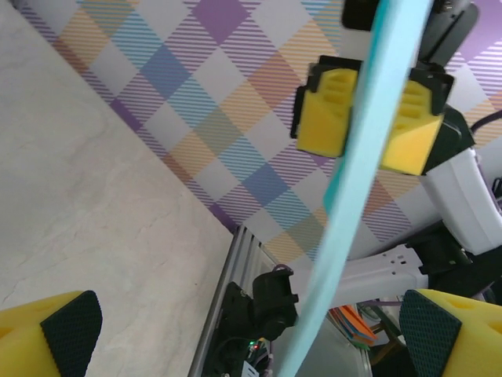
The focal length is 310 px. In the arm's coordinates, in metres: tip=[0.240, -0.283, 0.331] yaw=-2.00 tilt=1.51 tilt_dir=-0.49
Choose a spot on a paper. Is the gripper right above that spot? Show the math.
Paper: at (369, 141)
Spot straight below the gripper: below the image
Error right in the image ~ 0.009 m
Error up in the image ~ 0.048 m
Image right, in the arm's axes = (cos(yaw), sin(yaw)) = (cos(-2.00), sin(-2.00)) = (-0.416, -0.909)
Image up, in the arm's axes = (-sin(yaw), cos(yaw)) = (0.909, -0.416)
Move = error right * image right + error up * image up = 0.009 * (-0.416, -0.909) + 0.048 * (0.909, -0.416) = (0.040, -0.028) m
Target = tip + move = (0.240, -0.283) + (0.040, -0.028) = (0.280, -0.311) m
Distance to move = sqrt(0.040**2 + (-0.028)**2) = 0.049 m
Lined up (within 0.02 m)? 0.049 >= 0.02, so no
